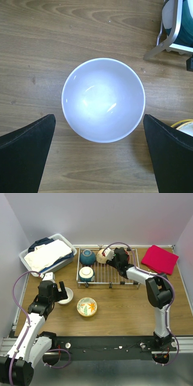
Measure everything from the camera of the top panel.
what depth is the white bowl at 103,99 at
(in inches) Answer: Relative to the camera, the white bowl at 103,99 sits at a depth of 10 in.
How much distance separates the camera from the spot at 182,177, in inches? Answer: Looking through the camera, the spot at 182,177 is about 3 in away.
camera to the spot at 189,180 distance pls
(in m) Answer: Measured from the camera, the spot at 189,180 is 0.07 m away.
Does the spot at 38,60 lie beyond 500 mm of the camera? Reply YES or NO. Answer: NO
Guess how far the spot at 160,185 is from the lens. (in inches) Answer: From the viewpoint of this photo, the spot at 160,185 is 4 in away.
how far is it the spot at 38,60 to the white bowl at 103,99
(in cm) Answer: In the real scene, the spot at 38,60 and the white bowl at 103,99 are separated by 13 cm, point to point.
